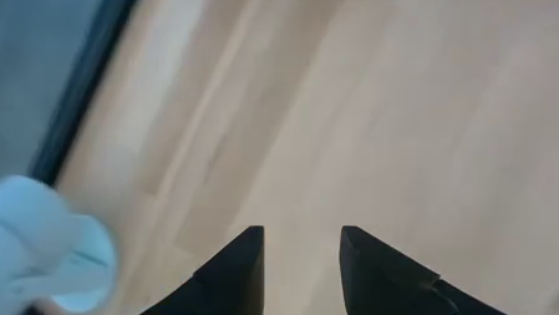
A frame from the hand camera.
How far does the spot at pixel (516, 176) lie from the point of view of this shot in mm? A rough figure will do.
The spot at pixel (516, 176) sits about 280 millimetres away.
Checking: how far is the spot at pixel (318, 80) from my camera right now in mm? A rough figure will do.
Approximately 355 millimetres.
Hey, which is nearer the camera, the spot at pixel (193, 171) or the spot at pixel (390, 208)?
The spot at pixel (390, 208) is nearer.
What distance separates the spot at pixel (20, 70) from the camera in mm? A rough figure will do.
Somewhere near 1907 millimetres.
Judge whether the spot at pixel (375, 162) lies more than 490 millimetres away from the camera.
No.
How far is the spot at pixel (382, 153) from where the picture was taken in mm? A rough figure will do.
I'd say 320 millimetres.
